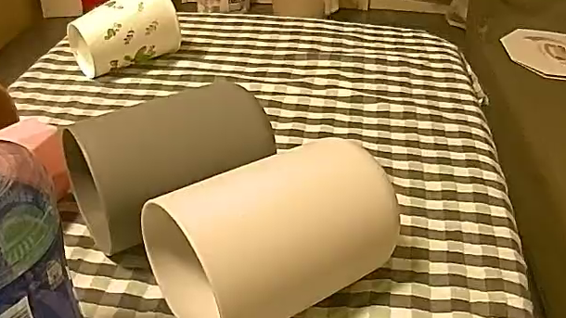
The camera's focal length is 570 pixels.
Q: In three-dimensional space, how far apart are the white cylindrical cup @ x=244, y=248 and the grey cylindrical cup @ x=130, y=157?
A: ~3.3 inches
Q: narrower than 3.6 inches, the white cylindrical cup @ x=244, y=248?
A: yes
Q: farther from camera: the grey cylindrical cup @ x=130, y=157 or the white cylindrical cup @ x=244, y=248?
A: the grey cylindrical cup
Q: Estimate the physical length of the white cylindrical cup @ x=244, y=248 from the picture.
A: ~4.6 inches
